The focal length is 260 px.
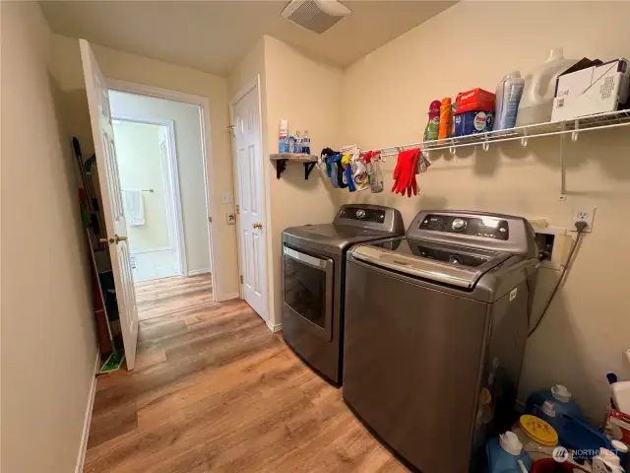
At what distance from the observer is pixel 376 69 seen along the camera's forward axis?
208 centimetres

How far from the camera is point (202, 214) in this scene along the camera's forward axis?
12.7 ft

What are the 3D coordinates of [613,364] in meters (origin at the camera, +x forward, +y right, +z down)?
(1.17, 1.33, 0.57)

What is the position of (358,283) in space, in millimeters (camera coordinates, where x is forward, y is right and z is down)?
(1287, 215, 230)

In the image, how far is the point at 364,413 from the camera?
1.34 m

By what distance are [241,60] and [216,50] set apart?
23cm

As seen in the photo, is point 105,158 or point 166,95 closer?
point 105,158

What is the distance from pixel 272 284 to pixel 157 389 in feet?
3.34

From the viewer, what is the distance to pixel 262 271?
7.70ft

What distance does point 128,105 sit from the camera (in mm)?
3104

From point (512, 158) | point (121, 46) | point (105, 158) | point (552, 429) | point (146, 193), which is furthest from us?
point (146, 193)

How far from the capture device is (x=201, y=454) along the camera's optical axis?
4.08ft

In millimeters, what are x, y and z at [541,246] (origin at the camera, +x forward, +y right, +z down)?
(1309, 1134, 52)

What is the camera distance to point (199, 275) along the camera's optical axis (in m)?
3.86

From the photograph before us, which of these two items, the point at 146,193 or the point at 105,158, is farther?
the point at 146,193

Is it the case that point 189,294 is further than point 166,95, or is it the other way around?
point 189,294

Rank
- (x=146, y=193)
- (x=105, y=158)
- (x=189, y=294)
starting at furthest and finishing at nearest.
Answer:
1. (x=146, y=193)
2. (x=189, y=294)
3. (x=105, y=158)

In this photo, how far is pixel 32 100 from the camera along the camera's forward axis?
120cm

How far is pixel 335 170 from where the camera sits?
2.04 meters

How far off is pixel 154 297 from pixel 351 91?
3.06 meters

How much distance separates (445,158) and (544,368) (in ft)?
4.22

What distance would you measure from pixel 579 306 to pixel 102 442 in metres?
2.40

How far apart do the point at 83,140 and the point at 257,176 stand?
135 centimetres
